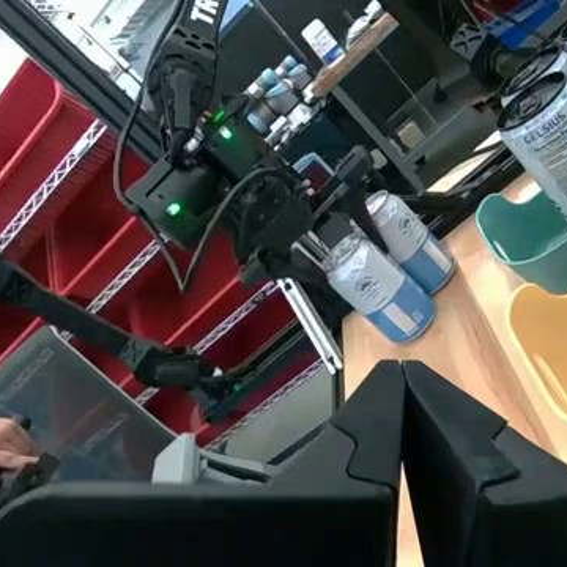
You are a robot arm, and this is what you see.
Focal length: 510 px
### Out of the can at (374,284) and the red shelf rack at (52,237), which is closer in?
The can.

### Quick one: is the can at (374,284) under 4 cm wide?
Nope.

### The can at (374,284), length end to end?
About 13.0 cm.

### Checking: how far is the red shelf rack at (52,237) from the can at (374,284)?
About 162.2 cm.

